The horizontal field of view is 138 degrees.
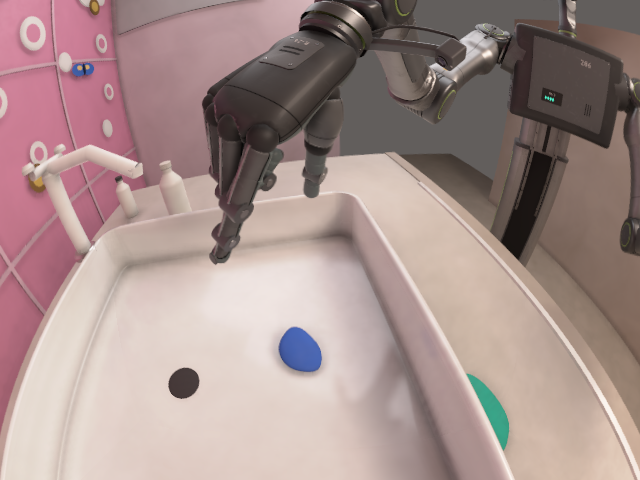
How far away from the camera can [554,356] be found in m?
0.323

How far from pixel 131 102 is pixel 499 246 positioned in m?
1.905

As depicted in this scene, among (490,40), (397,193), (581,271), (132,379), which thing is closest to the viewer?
(132,379)

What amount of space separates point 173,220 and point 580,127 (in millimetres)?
1115

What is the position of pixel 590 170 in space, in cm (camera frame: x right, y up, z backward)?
(183.7, 47.2, -108.7)

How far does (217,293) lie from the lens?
489 mm

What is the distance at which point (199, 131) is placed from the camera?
4.569 ft

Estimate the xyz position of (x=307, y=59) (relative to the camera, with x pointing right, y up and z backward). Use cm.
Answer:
(-0.9, 12.5, -15.5)

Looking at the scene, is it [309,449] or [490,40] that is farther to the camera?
[490,40]

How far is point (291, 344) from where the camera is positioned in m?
0.372

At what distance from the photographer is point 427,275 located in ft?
1.734

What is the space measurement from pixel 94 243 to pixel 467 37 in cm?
105.9

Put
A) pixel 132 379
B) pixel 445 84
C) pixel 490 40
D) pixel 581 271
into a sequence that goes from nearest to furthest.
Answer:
pixel 132 379
pixel 445 84
pixel 490 40
pixel 581 271

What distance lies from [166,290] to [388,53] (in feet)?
1.888

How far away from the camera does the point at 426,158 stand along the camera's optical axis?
10.691ft

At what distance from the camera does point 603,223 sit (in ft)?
3.423

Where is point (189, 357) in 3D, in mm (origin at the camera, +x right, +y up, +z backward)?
(-214, -193, -371)

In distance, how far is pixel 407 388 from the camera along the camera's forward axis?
1.060ft

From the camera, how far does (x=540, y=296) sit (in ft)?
1.427

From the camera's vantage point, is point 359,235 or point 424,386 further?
point 359,235

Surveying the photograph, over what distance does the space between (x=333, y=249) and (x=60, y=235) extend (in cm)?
105.7

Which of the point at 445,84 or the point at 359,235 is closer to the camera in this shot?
the point at 445,84

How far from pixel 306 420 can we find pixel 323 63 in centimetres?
38.7
